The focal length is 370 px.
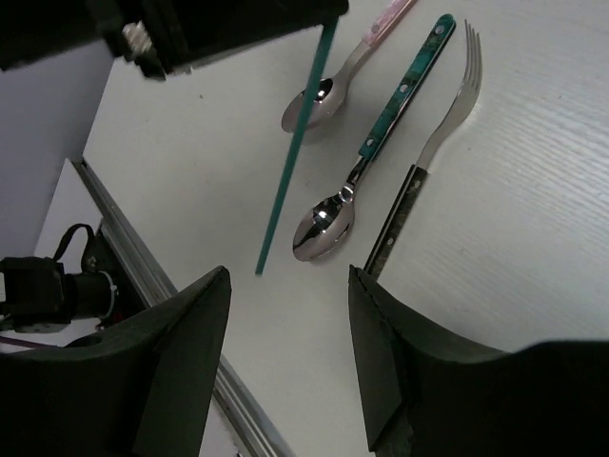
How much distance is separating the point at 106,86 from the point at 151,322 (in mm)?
640

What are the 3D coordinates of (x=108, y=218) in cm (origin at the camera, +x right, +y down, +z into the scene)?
(-29.9, -2.4, 56.2)

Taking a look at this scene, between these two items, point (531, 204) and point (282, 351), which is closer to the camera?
point (531, 204)

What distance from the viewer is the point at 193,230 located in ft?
1.428

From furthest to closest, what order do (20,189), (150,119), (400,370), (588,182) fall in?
(20,189) > (150,119) > (588,182) > (400,370)

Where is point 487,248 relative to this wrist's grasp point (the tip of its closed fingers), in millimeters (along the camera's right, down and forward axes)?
(127, -7, 95)

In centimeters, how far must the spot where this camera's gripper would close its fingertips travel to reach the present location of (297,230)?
16.5

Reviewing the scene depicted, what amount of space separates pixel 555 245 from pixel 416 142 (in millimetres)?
115

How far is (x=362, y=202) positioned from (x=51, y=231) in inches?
25.63

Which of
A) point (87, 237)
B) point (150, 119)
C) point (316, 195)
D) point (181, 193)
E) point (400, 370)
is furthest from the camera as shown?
point (87, 237)

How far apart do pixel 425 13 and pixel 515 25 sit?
6.6 cm

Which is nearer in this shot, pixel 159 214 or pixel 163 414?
pixel 163 414

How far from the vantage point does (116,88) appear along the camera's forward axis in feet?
1.884

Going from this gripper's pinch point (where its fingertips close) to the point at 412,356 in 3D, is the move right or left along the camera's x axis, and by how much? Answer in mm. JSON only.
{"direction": "right", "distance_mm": 25}

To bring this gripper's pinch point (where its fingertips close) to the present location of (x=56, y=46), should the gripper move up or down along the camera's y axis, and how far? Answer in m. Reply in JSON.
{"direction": "up", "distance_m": 0.094}

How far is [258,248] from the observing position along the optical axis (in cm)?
37.0

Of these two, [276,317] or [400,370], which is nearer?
[400,370]

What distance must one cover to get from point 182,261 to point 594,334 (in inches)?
15.40

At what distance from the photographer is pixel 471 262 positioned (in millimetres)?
250

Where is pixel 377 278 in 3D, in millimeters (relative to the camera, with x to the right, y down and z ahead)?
(56, 34, 291)

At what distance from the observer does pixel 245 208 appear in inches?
15.11

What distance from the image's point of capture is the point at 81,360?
52mm

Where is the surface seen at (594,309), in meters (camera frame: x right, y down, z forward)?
(0.164, 0.043, 0.209)

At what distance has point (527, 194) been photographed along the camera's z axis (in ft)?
0.760

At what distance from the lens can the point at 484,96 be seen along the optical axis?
0.250m

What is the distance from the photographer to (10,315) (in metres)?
0.396

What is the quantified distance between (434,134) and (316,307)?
0.169m
